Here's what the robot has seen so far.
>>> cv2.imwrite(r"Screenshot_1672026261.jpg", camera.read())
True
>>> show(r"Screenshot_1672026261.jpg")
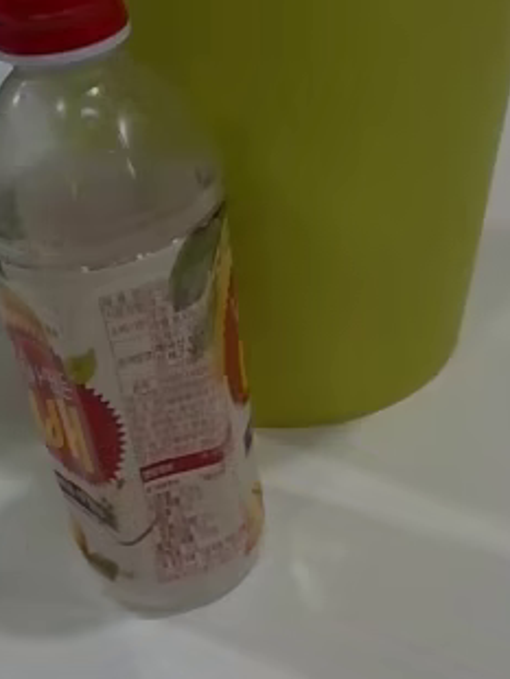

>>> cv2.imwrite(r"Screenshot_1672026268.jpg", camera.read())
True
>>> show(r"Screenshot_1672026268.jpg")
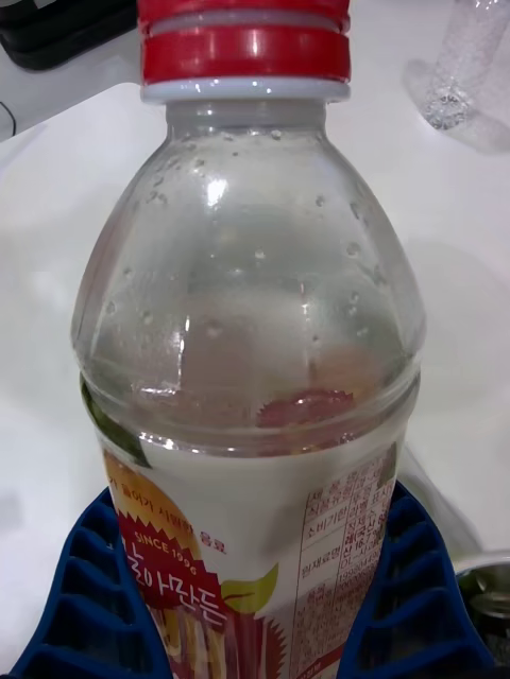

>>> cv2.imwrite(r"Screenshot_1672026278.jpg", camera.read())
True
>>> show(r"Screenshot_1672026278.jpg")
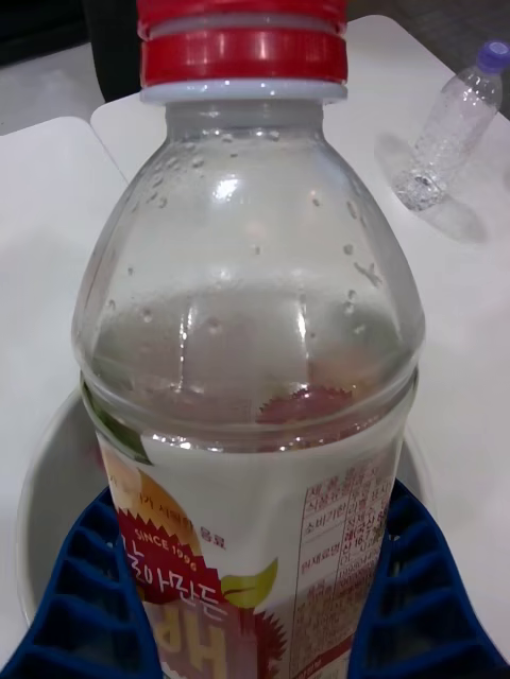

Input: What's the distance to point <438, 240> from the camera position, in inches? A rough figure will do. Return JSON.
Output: {"value_in": 22}
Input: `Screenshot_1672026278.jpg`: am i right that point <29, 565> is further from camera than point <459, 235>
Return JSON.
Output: {"value": false}
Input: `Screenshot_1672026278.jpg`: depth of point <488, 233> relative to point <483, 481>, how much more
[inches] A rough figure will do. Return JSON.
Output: {"value_in": 5}
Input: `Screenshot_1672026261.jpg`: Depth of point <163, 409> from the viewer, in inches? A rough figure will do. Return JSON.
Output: {"value_in": 9}
